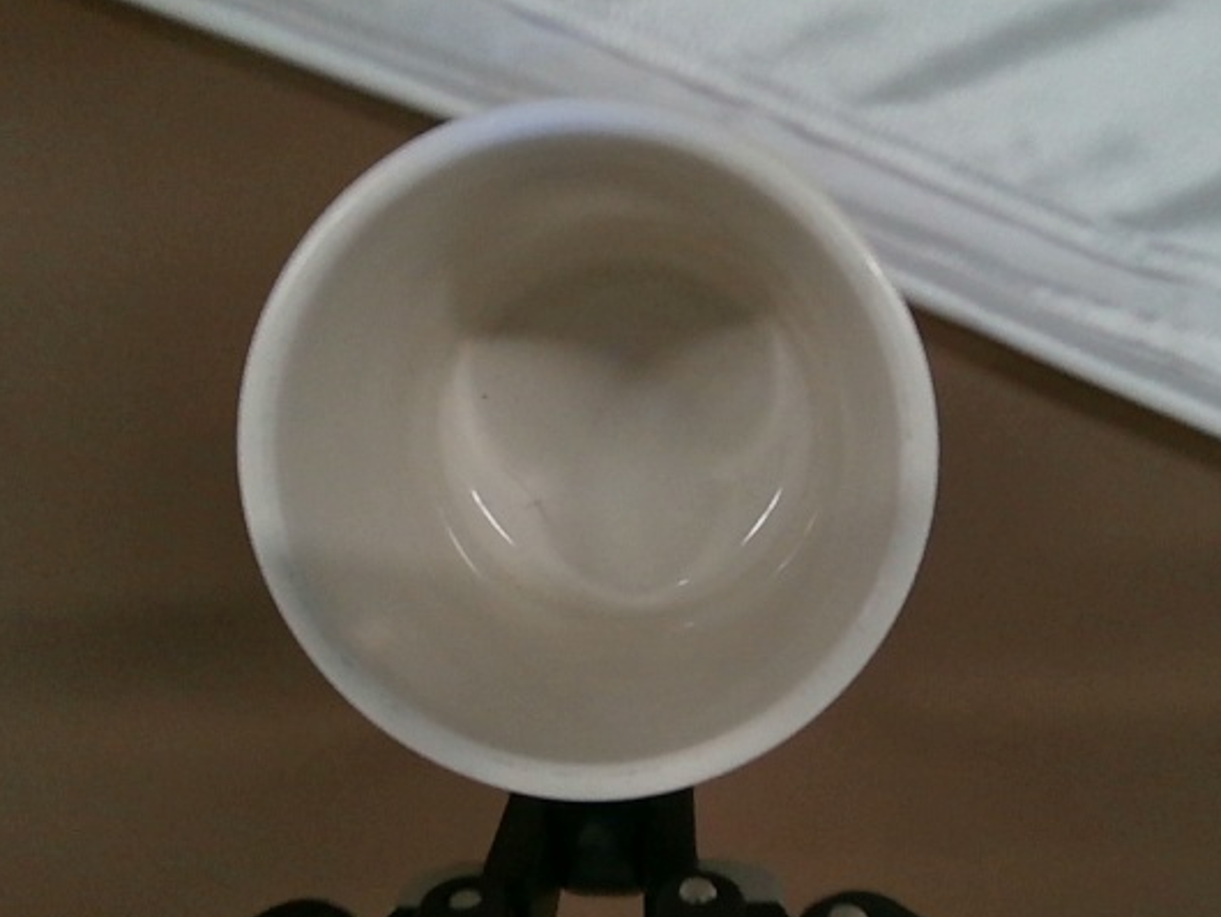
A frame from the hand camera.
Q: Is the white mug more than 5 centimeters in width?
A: Yes.
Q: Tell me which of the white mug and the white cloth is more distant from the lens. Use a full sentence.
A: Measured from the camera, the farther of the white mug and the white cloth is the white cloth.
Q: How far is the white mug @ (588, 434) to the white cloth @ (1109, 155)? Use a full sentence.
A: The distance of the white mug @ (588, 434) from the white cloth @ (1109, 155) is about 18.6 centimeters.
